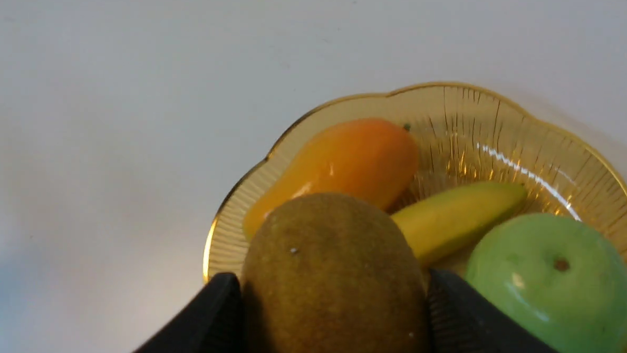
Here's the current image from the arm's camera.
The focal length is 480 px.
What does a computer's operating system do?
It manages the computer's hardware and lets other programs run on it.
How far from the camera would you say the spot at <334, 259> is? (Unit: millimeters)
About 109 mm.
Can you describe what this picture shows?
Dark gripper fingers are around a round brownish object over a gold-rimmed, scalloped dish that also holds orange, yellow and green fruit-like items on a pale surface.
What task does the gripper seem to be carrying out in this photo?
It seems to be picking up or placing a round, brownish fruit-like item at a plate of fruit.
